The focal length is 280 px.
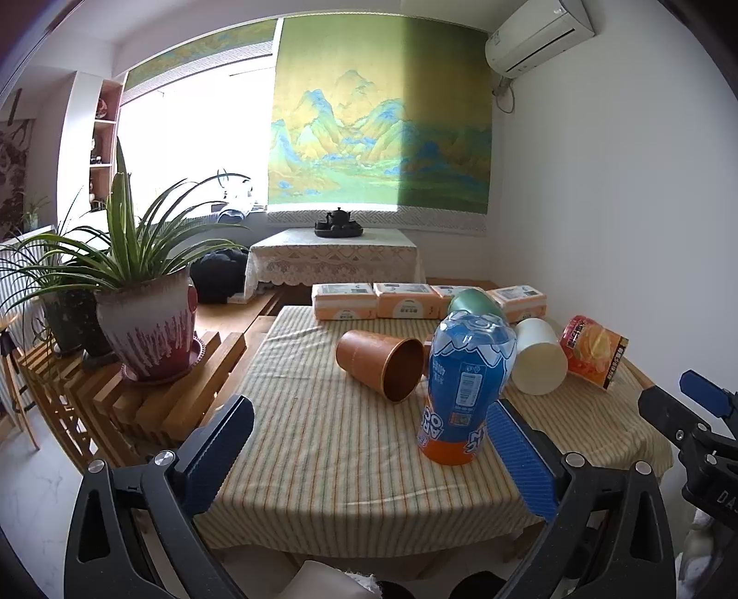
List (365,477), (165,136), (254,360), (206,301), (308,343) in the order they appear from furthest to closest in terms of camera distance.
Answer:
(165,136)
(206,301)
(308,343)
(254,360)
(365,477)

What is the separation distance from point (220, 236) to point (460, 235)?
64.47 inches

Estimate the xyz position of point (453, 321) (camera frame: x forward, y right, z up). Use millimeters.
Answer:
(202, 60, -5)

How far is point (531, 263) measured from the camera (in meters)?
1.39

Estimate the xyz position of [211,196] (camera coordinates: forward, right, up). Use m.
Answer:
(2.166, -1.481, 1.098)

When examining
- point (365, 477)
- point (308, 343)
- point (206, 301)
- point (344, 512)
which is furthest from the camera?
point (206, 301)

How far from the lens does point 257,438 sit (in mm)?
237

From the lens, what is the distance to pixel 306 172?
1.60m

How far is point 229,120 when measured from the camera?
6.100 ft

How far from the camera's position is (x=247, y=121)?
1.89m

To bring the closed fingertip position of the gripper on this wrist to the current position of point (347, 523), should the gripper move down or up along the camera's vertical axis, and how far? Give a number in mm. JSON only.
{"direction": "down", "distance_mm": 126}

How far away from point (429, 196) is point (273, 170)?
1.01 meters

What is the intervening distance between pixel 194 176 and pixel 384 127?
5.924 ft

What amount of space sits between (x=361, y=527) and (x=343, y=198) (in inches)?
69.25

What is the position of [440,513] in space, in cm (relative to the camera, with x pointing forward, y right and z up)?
(17.8, 5.4, -15.6)

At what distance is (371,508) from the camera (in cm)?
18.0

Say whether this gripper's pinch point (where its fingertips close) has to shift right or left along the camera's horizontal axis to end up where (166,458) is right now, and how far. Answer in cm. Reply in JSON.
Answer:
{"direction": "left", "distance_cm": 6.0}

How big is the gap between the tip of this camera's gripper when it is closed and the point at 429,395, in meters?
0.11

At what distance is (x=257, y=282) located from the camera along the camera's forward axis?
3.828 feet

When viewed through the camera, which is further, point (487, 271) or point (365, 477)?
point (487, 271)

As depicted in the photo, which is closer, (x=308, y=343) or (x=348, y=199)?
(x=308, y=343)

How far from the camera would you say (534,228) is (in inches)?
52.29

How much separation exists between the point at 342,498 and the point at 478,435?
4.86 inches

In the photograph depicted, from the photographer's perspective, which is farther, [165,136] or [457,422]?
[165,136]

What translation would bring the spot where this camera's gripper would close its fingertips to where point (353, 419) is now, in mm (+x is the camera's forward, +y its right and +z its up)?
(145, -17, -72)

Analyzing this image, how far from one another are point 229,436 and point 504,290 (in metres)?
0.56

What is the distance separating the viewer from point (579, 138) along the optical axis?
0.83 metres
